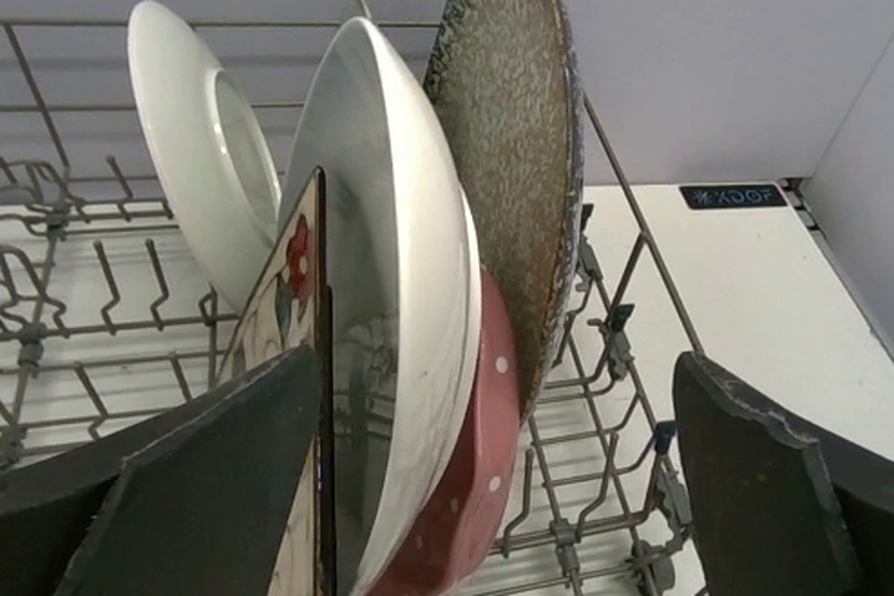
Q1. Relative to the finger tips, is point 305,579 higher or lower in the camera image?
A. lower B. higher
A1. A.

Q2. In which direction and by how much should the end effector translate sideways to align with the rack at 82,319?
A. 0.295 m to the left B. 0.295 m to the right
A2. A.

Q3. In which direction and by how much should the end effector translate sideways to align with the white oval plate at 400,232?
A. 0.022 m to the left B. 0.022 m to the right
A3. A.

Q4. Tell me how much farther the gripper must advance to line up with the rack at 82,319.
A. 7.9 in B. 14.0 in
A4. A.

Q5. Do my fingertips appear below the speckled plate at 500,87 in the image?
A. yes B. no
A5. A.

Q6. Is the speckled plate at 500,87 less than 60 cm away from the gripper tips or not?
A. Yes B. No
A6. A.

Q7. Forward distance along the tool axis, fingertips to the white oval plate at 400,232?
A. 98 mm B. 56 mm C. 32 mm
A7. C.

